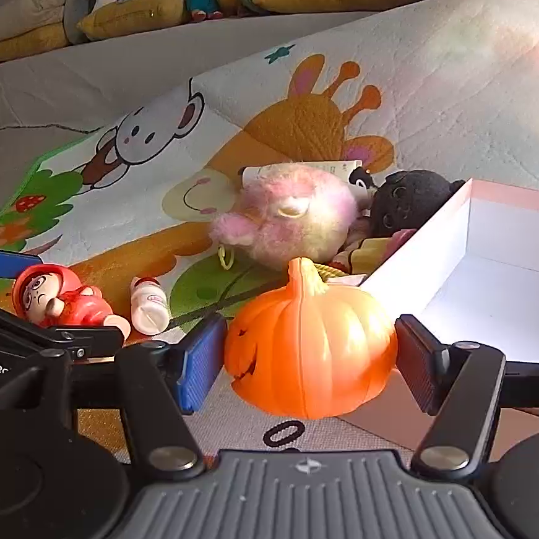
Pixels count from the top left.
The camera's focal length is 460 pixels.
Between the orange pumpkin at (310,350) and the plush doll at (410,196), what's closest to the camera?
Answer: That would be the orange pumpkin.
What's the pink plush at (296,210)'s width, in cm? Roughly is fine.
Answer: Something like 8cm.
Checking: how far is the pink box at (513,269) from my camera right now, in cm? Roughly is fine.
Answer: It's roughly 33cm from the lens.
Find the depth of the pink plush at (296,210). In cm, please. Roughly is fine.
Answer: 31cm or so.
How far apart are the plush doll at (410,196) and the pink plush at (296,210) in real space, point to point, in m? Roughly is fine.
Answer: Roughly 0.08m.
